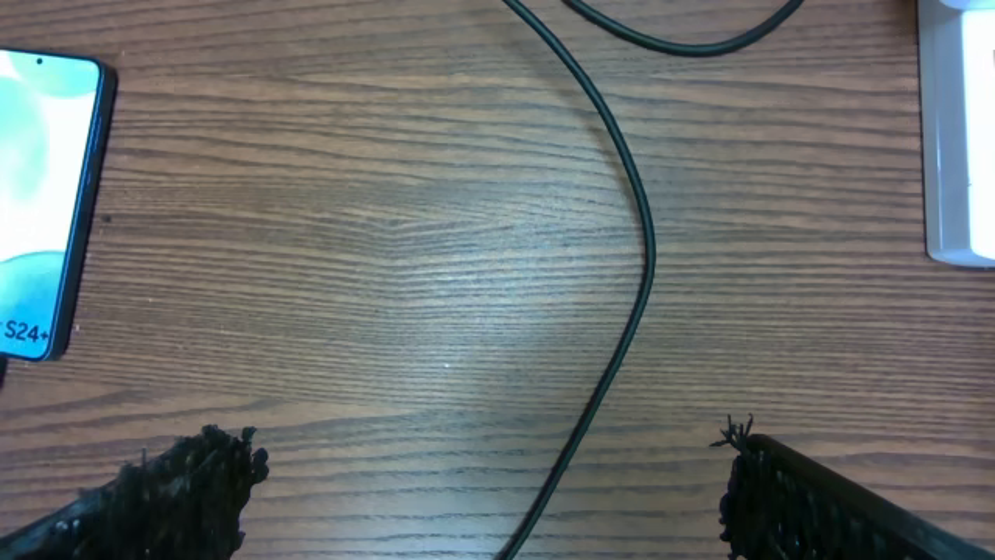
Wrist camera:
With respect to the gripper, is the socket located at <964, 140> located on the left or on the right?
Right for the socket located at <964, 140>.

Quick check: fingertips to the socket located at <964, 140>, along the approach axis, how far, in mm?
About 136mm.

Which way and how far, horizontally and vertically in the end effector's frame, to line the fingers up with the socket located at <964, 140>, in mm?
It's 190mm to the right and 37mm up in the gripper's frame.

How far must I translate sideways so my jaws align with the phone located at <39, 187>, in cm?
About 23.4cm to the left.

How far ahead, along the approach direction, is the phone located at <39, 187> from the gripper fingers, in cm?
Estimated 17.9cm.

